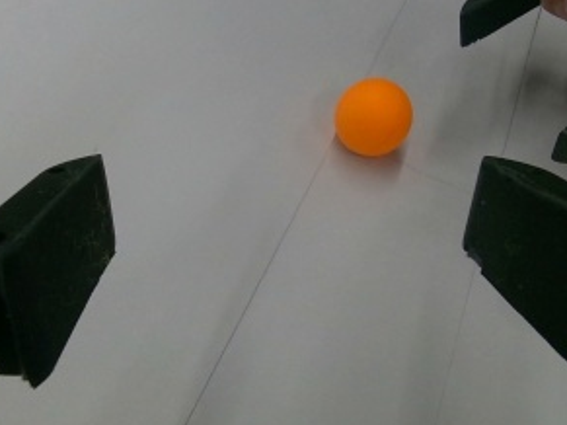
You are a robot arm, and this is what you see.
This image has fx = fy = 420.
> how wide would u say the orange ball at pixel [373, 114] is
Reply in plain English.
A grasp on the orange ball at pixel [373, 114] requires a jaw opening of about 3.8 cm.
